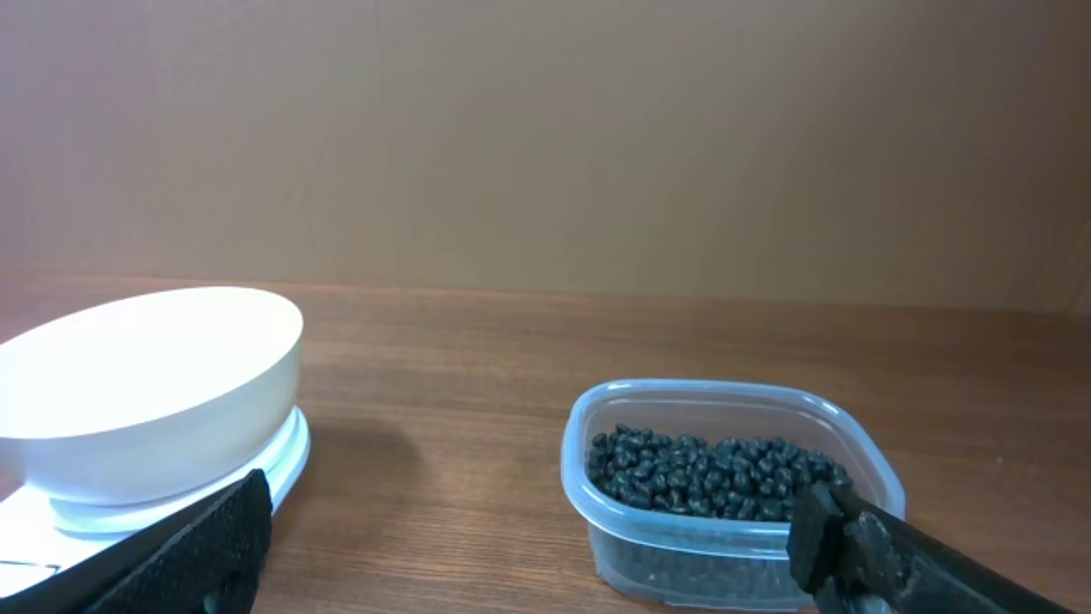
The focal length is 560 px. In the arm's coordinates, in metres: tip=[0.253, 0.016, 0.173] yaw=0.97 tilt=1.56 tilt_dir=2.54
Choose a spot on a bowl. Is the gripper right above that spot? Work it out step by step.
Bowl: pixel (149, 384)
Going straight down, the gripper lands: below the image
Error right in the image ≈ -0.267 m
Error up in the image ≈ 0.243 m
Image right, in the arm's axes = (cos(yaw), sin(yaw)) = (cos(0.97), sin(0.97)) = (0.565, 0.825)
Image up, in the arm's axes = (-sin(yaw), cos(yaw)) = (-0.825, 0.565)
Move = error right · image right + error up · image up = -0.267 · (0.565, 0.825) + 0.243 · (-0.825, 0.565) = (-0.351, -0.083) m
Target = tip + move = (0.253, 0.016) + (-0.351, -0.083) = (-0.098, -0.067) m
Length of the move = √((-0.351)² + (-0.083)²) = 0.361 m
Lined up (within 0.02 m)? 0.361 ≥ 0.02, so no
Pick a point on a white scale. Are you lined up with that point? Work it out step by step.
White scale: pixel (55, 531)
Going straight down, the gripper lands: below the image
Error right in the image ≈ -0.261 m
Error up in the image ≈ 0.144 m
Image right, in the arm's axes = (cos(yaw), sin(yaw)) = (cos(0.97), sin(0.97)) = (0.565, 0.825)
Image up, in the arm's axes = (-sin(yaw), cos(yaw)) = (-0.825, 0.565)
Move = error right · image right + error up · image up = -0.261 · (0.565, 0.825) + 0.144 · (-0.825, 0.565) = (-0.266, -0.134) m
Target = tip + move = (0.253, 0.016) + (-0.266, -0.134) = (-0.013, -0.118) m
Length of the move = √((-0.266)² + (-0.134)²) = 0.298 m
Lined up (within 0.02 m)? 0.298 ≥ 0.02, so no
